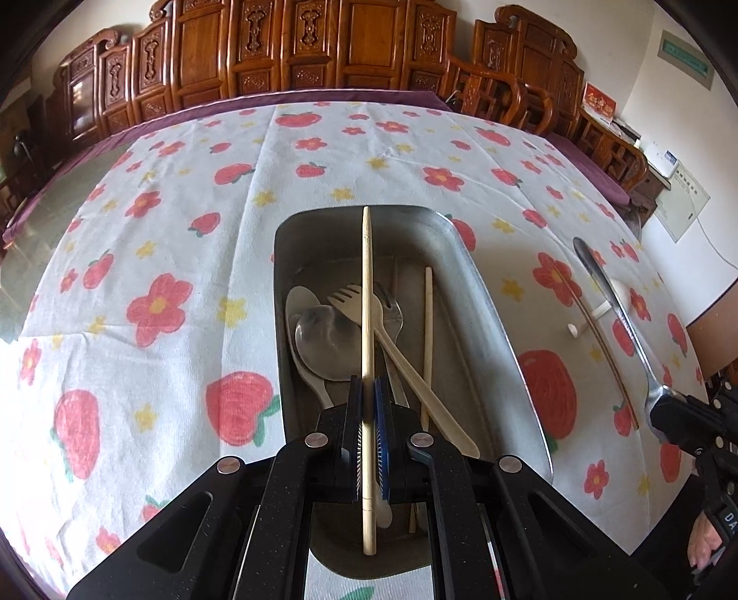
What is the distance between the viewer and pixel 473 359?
7.17 inches

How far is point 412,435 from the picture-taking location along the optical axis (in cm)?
8.2

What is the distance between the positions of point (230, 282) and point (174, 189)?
199 mm

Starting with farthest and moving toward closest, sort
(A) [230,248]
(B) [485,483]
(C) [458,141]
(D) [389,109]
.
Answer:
(D) [389,109], (C) [458,141], (A) [230,248], (B) [485,483]

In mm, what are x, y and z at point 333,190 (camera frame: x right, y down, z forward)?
(-37, -132, 281)

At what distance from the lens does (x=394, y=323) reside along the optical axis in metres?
0.18

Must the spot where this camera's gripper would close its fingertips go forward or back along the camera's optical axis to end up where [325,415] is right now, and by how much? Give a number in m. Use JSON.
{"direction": "back", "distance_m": 0.035}

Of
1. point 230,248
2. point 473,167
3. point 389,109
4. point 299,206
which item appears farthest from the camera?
point 389,109

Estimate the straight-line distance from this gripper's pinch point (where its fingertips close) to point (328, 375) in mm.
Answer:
45

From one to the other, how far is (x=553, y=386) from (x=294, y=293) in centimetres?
21.0

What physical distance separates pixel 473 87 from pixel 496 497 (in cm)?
110.3

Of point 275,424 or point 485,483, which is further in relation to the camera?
point 275,424

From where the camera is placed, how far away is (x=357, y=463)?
2.91 inches

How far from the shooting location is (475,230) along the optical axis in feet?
0.89

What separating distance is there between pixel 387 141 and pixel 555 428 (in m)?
0.41

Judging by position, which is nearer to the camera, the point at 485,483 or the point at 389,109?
the point at 485,483

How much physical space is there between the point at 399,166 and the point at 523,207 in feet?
0.57

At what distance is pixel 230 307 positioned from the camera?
0.644 ft

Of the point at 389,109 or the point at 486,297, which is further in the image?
the point at 389,109

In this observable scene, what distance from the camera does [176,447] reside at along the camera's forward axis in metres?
0.14

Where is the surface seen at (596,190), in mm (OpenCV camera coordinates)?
(510, -277, 437)

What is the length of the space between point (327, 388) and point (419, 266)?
125 mm

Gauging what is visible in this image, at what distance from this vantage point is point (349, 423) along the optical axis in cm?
8.9

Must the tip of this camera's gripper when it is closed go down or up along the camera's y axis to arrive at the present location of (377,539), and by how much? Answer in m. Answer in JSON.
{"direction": "down", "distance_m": 0.094}

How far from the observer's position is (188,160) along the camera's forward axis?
30.9cm

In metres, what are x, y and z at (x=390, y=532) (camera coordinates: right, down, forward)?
(0.013, 0.125, 0.128)

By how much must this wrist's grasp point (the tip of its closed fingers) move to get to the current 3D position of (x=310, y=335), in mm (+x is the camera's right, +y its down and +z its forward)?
(-35, -22, 38)
